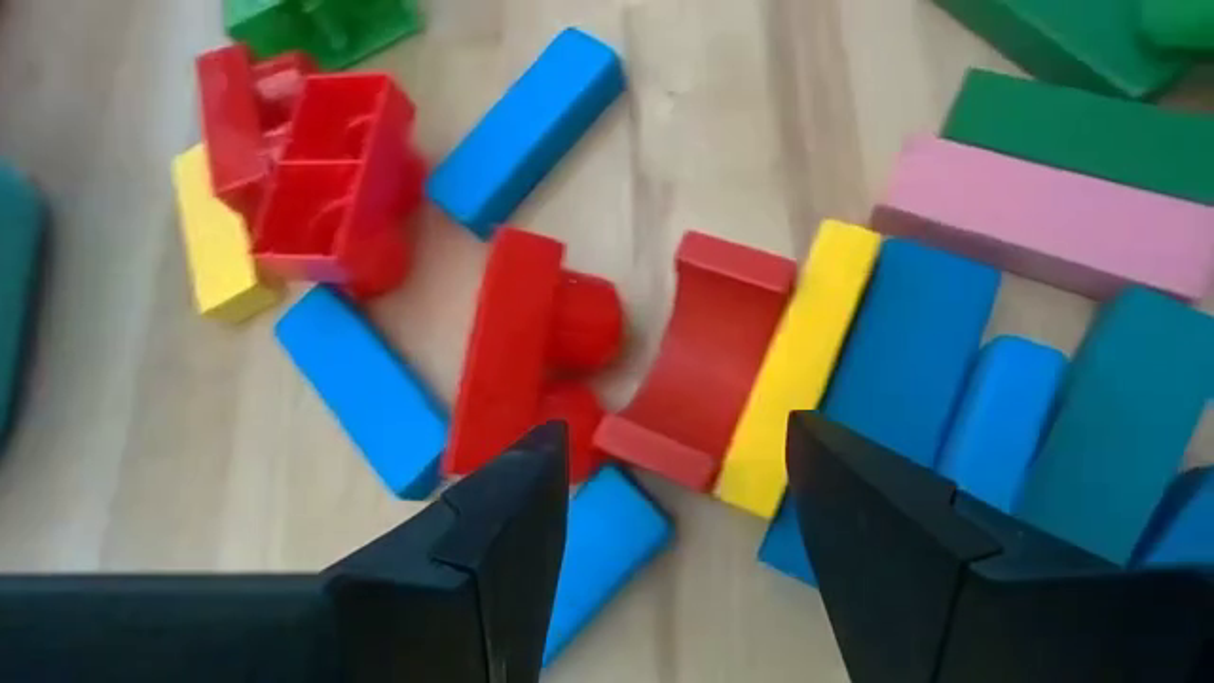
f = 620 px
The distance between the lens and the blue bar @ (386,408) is 18 cm.
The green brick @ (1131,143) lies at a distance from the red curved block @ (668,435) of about 14 cm.
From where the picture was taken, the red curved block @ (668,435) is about 15 cm away.
